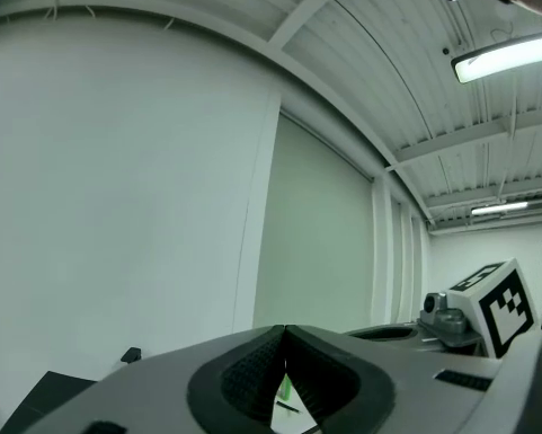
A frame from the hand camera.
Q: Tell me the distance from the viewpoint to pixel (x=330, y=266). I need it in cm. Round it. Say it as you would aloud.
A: One hundred thirty-one centimetres
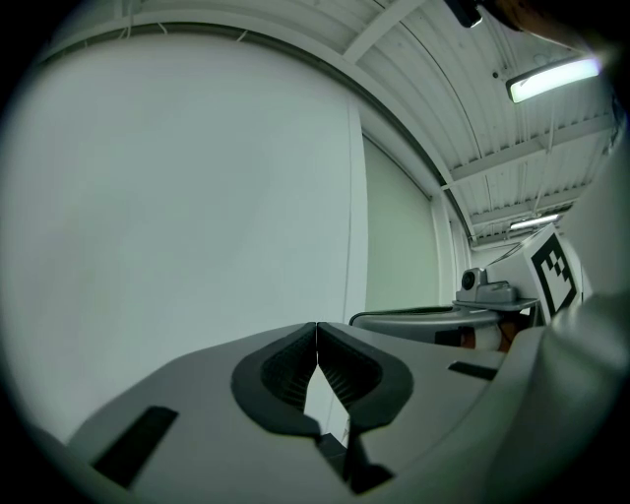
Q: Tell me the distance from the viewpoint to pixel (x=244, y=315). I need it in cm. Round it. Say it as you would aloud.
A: Thirty centimetres
